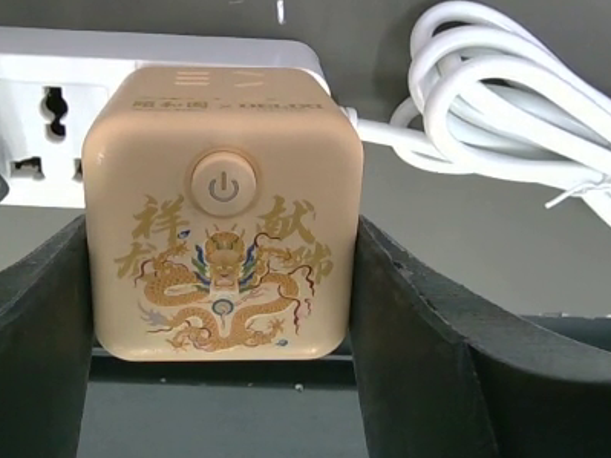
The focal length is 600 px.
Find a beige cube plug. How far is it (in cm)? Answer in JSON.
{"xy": [227, 158], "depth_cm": 11.7}
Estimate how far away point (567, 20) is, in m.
0.200
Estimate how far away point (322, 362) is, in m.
0.265
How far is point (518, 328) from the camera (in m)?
0.082
